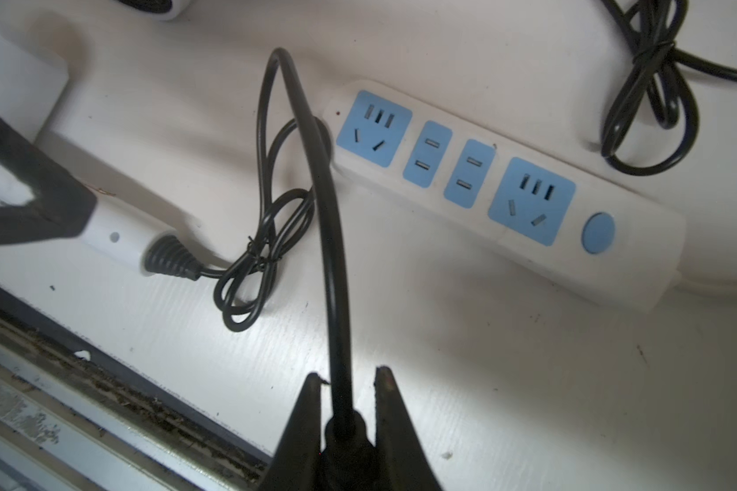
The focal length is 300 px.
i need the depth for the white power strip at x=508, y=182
15.7 centimetres
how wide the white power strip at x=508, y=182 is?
5.3 centimetres
